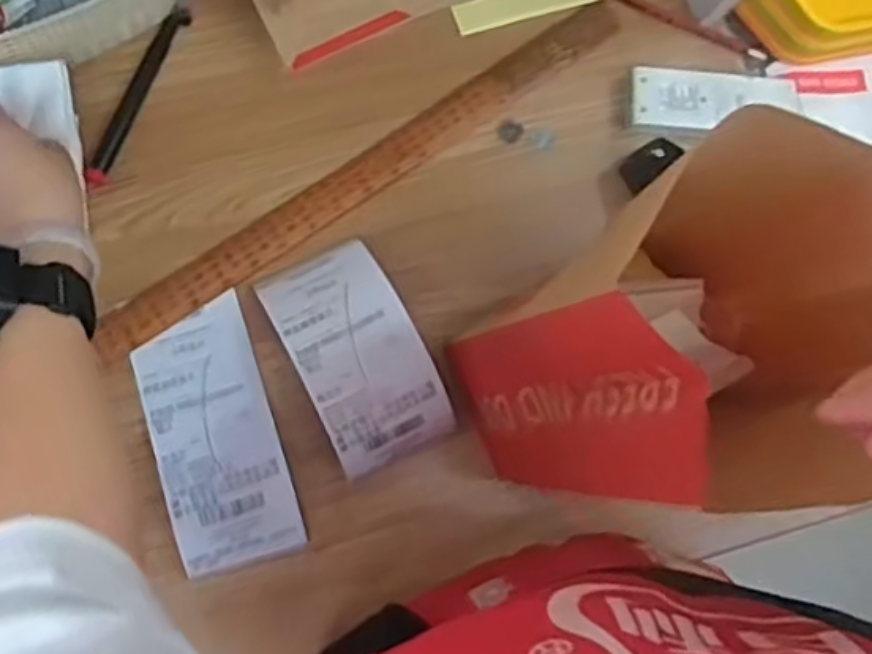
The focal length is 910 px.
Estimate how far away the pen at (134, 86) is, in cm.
64.7
